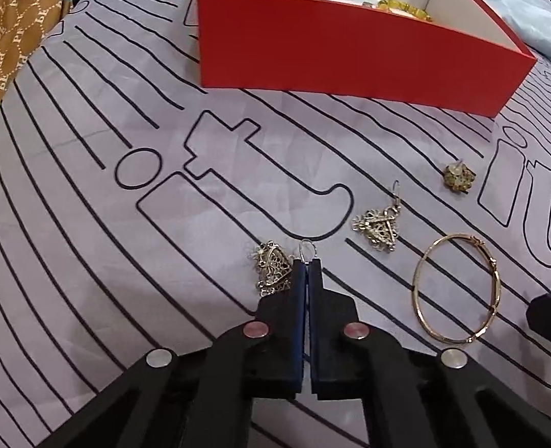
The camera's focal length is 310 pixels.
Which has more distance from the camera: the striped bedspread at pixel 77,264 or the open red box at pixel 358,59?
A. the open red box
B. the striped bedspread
A. the open red box
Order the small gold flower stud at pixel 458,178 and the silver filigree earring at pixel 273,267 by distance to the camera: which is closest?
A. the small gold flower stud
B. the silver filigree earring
B. the silver filigree earring
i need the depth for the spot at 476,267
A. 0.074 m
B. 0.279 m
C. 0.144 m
C. 0.144 m
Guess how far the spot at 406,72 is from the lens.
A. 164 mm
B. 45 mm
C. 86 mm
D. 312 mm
A. 164 mm
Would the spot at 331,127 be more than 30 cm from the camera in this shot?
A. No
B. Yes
A. No
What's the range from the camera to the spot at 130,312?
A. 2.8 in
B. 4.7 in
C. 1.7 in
B. 4.7 in
